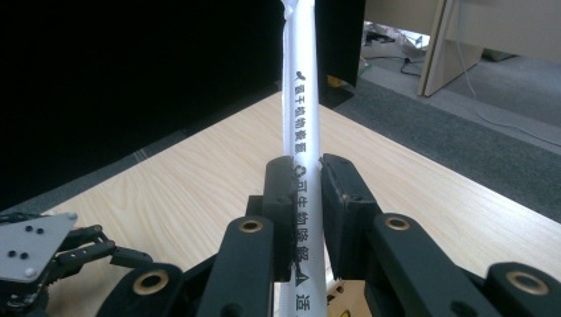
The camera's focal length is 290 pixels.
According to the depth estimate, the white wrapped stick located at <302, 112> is 11.2 cm from the camera.
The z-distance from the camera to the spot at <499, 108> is 140.3 cm.
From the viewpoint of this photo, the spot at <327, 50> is 113.3 cm away.
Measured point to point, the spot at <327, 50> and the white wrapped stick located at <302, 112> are 111.4 cm apart.
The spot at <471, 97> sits 149.7 cm from the camera.
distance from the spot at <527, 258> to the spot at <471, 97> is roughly 149.7 cm
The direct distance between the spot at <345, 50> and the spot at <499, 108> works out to 86.5 cm.
